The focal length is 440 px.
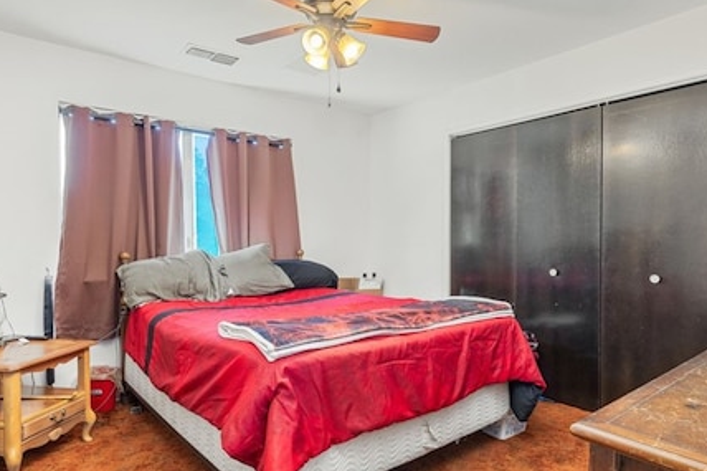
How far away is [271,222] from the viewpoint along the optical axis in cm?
382

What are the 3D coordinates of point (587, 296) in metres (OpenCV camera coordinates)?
(1.55, 0.41, 2.94)

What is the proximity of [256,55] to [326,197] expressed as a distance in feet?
5.13

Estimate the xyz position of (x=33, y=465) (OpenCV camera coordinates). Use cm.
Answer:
(-155, 112, 207)

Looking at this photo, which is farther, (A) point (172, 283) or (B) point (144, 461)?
(A) point (172, 283)

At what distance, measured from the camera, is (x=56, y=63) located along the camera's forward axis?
2911 millimetres

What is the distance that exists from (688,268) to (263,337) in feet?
7.95

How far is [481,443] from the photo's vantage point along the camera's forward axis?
2.36 metres

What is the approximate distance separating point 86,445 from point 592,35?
3.79 metres

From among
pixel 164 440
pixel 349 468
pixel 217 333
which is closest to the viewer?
pixel 349 468

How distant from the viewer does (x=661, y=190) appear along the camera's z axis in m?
2.65

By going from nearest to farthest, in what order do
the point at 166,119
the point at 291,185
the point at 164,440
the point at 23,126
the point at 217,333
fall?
1. the point at 217,333
2. the point at 164,440
3. the point at 23,126
4. the point at 166,119
5. the point at 291,185

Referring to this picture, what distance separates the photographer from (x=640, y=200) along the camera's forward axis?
2.73 m

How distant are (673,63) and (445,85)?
5.13 feet

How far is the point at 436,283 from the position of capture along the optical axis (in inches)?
155

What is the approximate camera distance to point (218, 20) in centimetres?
261

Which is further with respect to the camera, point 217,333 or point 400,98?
point 400,98

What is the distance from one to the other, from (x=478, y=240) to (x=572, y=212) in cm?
77

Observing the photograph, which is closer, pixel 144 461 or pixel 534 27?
pixel 144 461

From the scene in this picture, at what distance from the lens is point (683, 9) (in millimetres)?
2549

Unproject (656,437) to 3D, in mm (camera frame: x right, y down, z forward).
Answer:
(518, 346, 748)

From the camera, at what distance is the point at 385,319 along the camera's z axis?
2.00 metres

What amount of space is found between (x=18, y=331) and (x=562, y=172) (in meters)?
3.70
